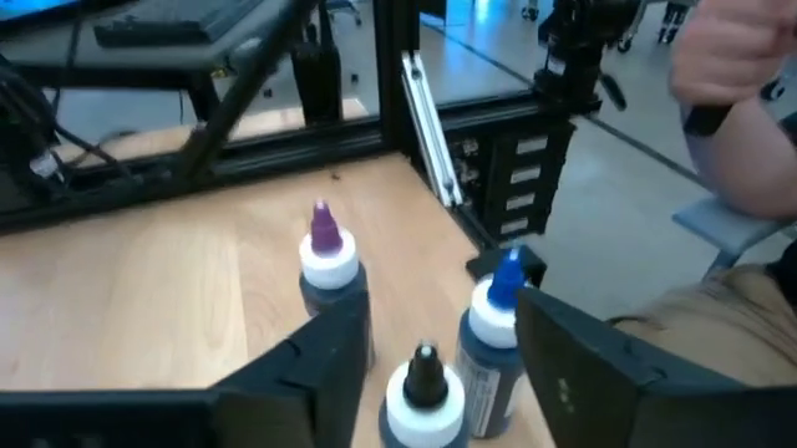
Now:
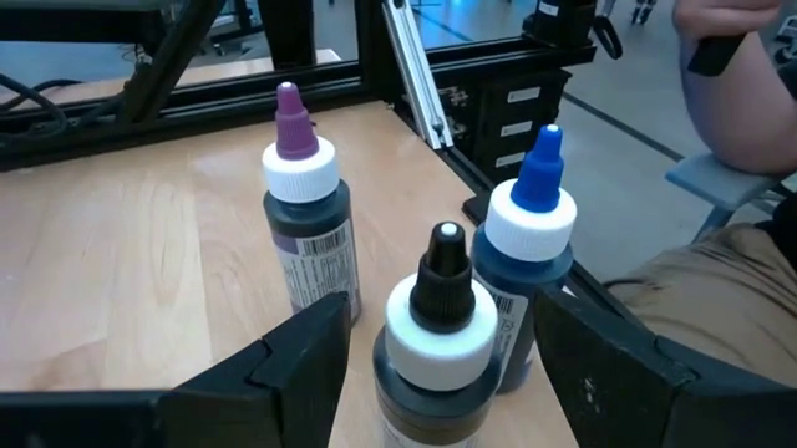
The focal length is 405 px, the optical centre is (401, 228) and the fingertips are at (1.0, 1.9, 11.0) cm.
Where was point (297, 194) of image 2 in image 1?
[324, 283]
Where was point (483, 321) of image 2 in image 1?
[454, 403]
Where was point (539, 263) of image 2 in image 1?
[505, 349]
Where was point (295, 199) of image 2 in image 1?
[323, 287]
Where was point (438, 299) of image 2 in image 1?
[422, 390]
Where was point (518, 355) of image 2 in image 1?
[497, 411]
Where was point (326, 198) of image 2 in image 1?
[347, 285]
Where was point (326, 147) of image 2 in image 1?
[349, 243]
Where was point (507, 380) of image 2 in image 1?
[490, 429]
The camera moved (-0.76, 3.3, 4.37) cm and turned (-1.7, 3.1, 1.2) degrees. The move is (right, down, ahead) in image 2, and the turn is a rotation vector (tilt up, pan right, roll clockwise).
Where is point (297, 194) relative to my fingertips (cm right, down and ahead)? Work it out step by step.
Match in image 1: (324, 283)
Lens distortion: small
Corrected for the turn = (324, 283) rotated by (1.7, -3.1, -1.2) degrees = (302, 273)
Shift in y = 273 − 194 = 79 px
Pixels from centre = 273 − 228 = 45 px
Depth = (focal length × move down − pixels from centre × move ahead) / shift = (405 × 3.3 − 45 × 4.37) / 79 = (1336.5 − 196.65) / 79 = 1139.85 / 79 = 14.4 cm
Right of the camera = (x − centre x) × depth / focal length = (297 − 401) × 14.4 / 405 = -3.7 cm
Down from the camera = (y − centre y) × depth / focal length = (194 − 228) × 14.4 / 405 = -1.2 cm
From the fingertips = (right, down, depth) − fingertips = (-3.7, -1.2, 14.4) − (1.0, 1.9, 11.0) = (-4.7, -3.1, 3.4) cm
Is that point where the fingertips would close? no
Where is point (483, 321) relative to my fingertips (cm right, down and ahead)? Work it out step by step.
Match in image 1: (454, 403)
Lens distortion: small
Corrected for the turn = (454, 403) rotated by (1.7, -3.1, -1.2) degrees = (435, 387)
Shift in y = 387 − 321 = 66 px
Pixels from centre = 387 − 228 = 159 px
Depth = (focal length × move down − pixels from centre × move ahead) / shift = (405 × 3.3 − 159 × 4.37) / 66 = (1336.5 − 694.83) / 66 = 641.67 / 66 = 9.7 cm
Right of the camera = (x − centre x) × depth / focal length = (483 − 401) × 9.7 / 405 = 2.0 cm
Down from the camera = (y − centre y) × depth / focal length = (321 − 228) × 9.7 / 405 = 2.2 cm
From the fingertips = (right, down, depth) − fingertips = (2.0, 2.2, 9.7) − (1.0, 1.9, 11.0) = (1.0, 0.3, -1.3) cm
Is that point where the fingertips would close? yes
